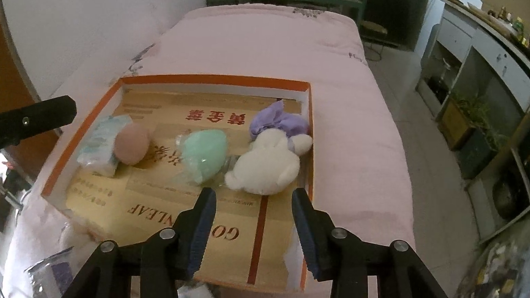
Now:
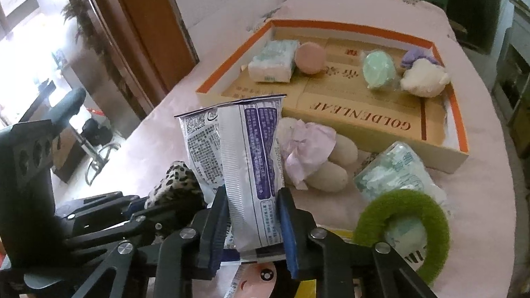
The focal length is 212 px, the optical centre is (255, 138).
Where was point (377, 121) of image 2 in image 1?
hidden
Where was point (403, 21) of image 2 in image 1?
[290, 45]
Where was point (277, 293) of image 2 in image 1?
out of view
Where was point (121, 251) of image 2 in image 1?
on the gripper
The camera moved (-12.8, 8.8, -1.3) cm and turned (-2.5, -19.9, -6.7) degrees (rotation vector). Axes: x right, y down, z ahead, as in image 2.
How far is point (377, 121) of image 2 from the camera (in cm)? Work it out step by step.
Same point in image 1: hidden, so can't triangulate
Depth ≈ 19.4 cm
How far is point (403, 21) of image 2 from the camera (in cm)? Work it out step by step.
Same point in image 1: (290, 45)
Lens distortion: too large to triangulate
Depth ≈ 35.3 cm
